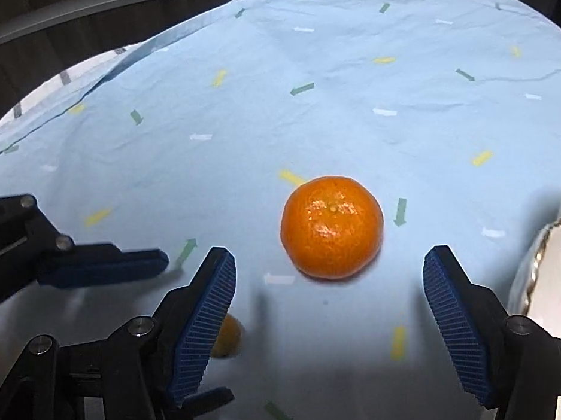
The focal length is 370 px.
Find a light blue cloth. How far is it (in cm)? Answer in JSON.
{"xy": [383, 115], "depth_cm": 21.9}
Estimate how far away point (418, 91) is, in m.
0.23
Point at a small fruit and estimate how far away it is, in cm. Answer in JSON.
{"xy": [230, 336], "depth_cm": 13.6}
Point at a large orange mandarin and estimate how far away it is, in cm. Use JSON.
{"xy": [330, 225], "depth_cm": 14.6}
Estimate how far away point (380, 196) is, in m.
0.19
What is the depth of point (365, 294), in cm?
16.0
